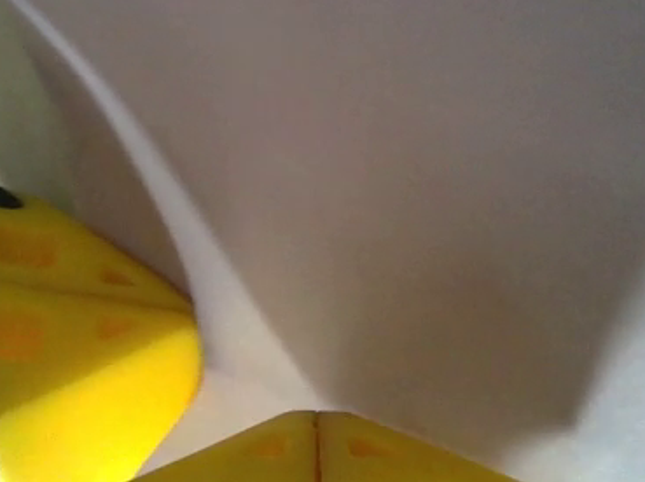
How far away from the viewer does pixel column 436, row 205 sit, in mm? 75
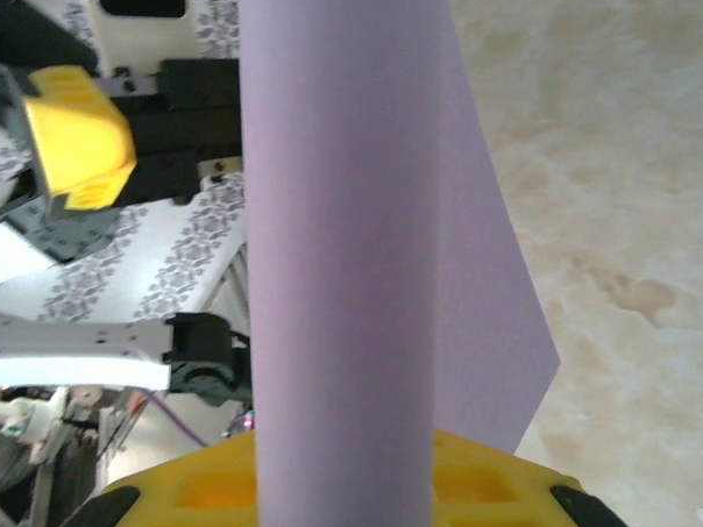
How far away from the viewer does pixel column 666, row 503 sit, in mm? 256
